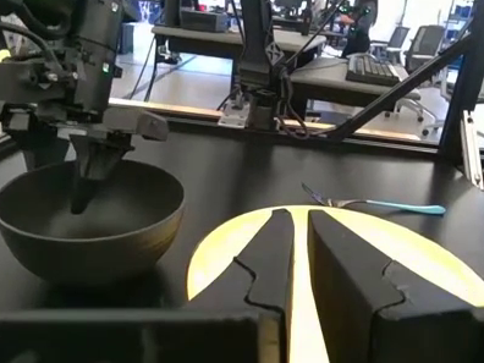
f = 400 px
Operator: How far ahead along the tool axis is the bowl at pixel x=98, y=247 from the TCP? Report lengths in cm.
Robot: 14 cm forward.
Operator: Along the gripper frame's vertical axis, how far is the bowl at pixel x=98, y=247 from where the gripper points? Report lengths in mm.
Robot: It's 98 mm down.
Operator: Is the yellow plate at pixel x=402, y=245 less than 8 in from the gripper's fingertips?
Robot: no
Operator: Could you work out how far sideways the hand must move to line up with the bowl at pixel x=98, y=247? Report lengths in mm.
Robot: Best guess: 129 mm left.
